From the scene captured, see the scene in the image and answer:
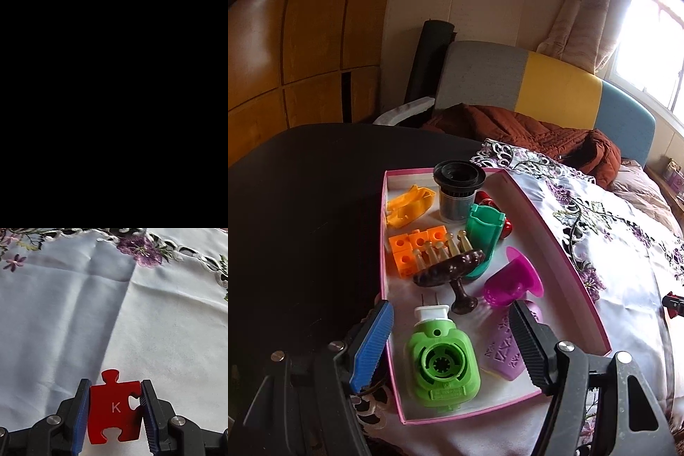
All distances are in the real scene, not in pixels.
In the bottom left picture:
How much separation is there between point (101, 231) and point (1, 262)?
0.134 metres

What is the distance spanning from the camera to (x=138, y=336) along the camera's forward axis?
0.516 ft

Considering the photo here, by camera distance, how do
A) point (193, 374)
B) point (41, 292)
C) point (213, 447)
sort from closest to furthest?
point (213, 447) < point (193, 374) < point (41, 292)

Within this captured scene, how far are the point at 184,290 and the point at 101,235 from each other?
0.413ft

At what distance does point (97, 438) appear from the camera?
0.102 meters

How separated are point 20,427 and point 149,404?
0.095 m

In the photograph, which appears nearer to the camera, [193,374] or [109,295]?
[193,374]

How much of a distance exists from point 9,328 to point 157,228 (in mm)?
232

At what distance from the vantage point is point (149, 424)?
8.7 cm

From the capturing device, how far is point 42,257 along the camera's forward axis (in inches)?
7.38

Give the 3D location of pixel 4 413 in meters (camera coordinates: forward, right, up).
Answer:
(0.118, -0.083, -0.055)

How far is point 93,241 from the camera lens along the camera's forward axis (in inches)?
8.10

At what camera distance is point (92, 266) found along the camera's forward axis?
0.188 m

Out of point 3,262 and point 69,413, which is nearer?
point 69,413

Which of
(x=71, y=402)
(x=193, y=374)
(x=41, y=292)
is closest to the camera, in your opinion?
(x=71, y=402)

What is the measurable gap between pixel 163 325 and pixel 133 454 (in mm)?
111

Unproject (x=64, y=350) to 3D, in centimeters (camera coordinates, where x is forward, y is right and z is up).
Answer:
(14.6, -4.0, -0.7)

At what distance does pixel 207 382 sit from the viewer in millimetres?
145

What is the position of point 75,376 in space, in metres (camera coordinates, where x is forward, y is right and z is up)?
(0.138, -0.029, -0.026)

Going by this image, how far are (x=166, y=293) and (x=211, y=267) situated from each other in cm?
9.3

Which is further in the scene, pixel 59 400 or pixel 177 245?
pixel 177 245

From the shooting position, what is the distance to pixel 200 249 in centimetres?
22.3

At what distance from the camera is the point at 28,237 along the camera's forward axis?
0.205 m
